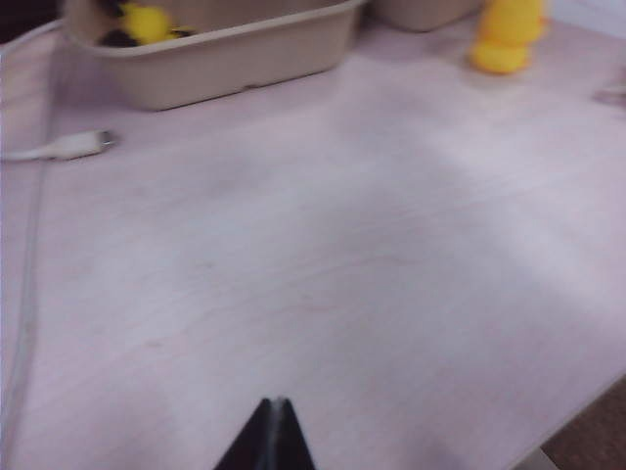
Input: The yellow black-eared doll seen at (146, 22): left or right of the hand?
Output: left
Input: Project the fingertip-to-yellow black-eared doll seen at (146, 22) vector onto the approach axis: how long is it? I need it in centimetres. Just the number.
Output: 24.6
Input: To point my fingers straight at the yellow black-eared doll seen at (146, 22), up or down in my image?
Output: up
